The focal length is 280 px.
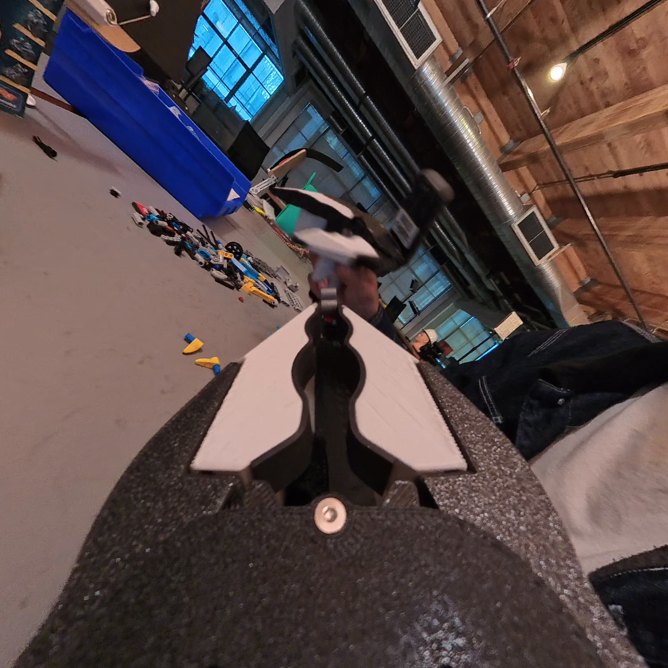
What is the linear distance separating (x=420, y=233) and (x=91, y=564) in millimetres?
347

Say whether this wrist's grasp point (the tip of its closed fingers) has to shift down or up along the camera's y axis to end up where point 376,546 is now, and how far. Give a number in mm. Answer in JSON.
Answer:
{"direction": "down", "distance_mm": 50}

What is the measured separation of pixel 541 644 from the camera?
3.8 centimetres

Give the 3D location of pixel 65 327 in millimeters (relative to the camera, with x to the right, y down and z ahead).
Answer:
(-163, -4, 170)

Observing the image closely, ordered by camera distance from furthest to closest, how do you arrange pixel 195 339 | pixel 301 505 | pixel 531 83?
pixel 531 83 > pixel 195 339 > pixel 301 505

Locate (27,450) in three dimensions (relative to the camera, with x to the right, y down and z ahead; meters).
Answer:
(-0.130, 0.049, 0.119)

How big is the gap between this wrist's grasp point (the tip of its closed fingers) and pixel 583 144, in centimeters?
371.5

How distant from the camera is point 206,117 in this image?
4.812m

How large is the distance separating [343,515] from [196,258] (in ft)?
1.312

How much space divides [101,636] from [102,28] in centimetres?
51.9

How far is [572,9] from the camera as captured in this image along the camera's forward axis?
223.1cm

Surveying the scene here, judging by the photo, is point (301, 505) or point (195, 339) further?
point (195, 339)

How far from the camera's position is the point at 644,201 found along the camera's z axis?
9.447 ft

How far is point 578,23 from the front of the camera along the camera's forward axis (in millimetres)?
2263

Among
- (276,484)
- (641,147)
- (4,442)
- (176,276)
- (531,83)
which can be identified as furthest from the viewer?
(531,83)

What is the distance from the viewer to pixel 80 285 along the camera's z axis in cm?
20.1

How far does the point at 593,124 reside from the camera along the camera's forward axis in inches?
98.58

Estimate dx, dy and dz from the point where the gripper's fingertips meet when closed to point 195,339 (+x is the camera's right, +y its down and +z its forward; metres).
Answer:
(-0.122, 0.019, 0.095)

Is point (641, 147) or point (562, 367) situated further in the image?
point (641, 147)

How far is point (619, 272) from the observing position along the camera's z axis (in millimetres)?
3077

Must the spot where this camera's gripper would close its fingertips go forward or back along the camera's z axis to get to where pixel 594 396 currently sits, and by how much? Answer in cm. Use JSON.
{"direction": "forward", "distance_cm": 17.2}

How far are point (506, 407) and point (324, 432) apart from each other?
25.3 centimetres

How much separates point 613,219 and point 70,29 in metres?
4.761

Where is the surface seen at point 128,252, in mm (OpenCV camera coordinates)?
(-201, -80, 274)

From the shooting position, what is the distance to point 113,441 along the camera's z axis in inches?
5.77

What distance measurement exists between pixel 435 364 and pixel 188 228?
3.708 meters

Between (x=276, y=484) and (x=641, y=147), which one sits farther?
(x=641, y=147)
